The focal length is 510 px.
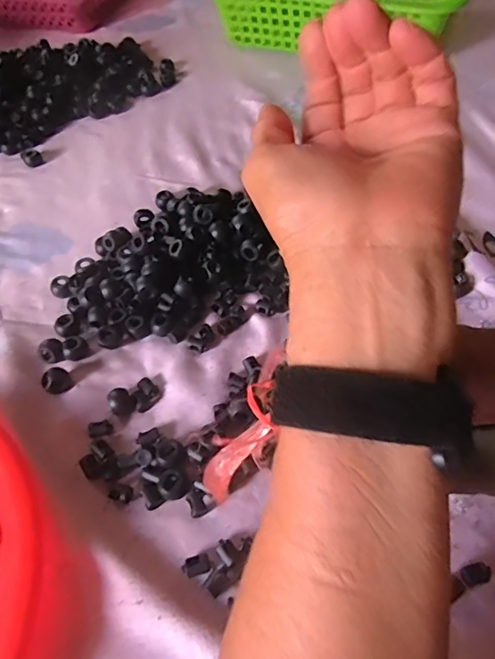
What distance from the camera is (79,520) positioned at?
0.972ft

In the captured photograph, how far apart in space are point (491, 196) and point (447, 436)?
1.083 feet

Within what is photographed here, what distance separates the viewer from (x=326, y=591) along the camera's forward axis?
0.16 m

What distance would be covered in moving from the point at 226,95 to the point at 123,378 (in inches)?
14.00

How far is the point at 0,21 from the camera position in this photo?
0.67 m

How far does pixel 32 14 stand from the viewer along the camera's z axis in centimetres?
65.1

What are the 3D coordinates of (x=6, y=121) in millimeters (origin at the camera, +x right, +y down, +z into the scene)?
(-243, -211, 517)

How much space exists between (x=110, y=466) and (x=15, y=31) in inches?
25.21

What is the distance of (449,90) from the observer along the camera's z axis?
21.0 cm

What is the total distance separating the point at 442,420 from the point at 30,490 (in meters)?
0.23

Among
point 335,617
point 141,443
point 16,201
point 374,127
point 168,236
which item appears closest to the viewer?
point 335,617

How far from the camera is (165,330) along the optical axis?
37.2cm

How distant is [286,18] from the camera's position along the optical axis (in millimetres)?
551

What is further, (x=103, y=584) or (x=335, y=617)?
(x=103, y=584)

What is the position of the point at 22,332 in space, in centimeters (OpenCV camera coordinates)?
(-16.6, 0.2, 38.4)

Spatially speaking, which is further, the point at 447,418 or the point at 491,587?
the point at 491,587

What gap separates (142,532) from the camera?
29.9 cm

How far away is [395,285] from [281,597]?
0.11 meters

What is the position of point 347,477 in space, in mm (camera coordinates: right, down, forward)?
(32, 47, 163)

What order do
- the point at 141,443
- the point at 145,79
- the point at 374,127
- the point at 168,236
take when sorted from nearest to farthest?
the point at 374,127
the point at 141,443
the point at 168,236
the point at 145,79

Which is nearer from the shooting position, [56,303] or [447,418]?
[447,418]

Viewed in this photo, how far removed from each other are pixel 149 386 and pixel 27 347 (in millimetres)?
99

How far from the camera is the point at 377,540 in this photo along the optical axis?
0.525 feet
